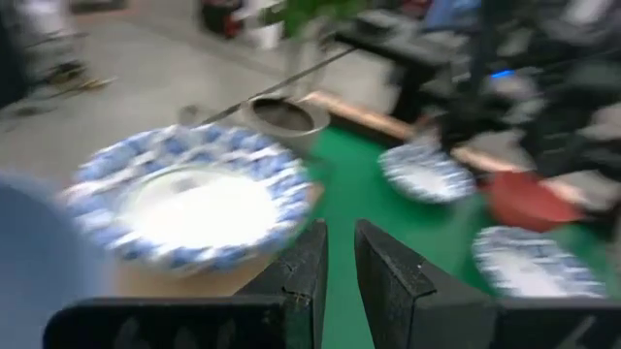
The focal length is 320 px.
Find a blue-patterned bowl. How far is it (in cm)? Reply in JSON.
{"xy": [186, 198], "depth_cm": 29.5}
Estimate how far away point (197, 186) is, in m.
0.31
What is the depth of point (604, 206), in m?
0.69
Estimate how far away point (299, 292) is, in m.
0.06
